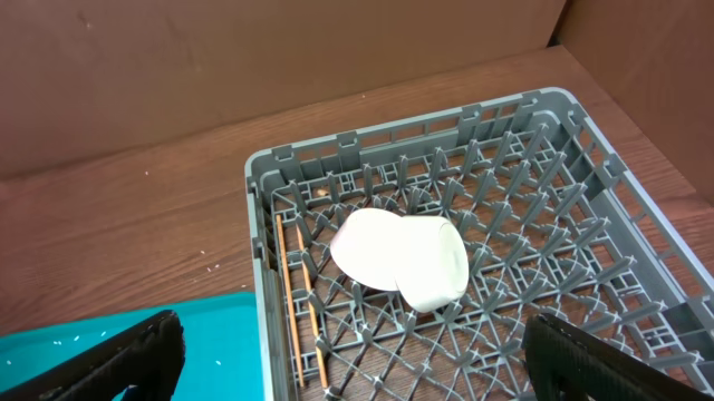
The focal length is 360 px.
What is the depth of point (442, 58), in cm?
68.4
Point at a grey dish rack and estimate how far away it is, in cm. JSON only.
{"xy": [504, 163], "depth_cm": 58.5}
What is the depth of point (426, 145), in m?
0.57
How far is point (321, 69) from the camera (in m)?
0.64
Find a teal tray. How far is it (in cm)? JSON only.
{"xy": [219, 319], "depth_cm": 49.8}
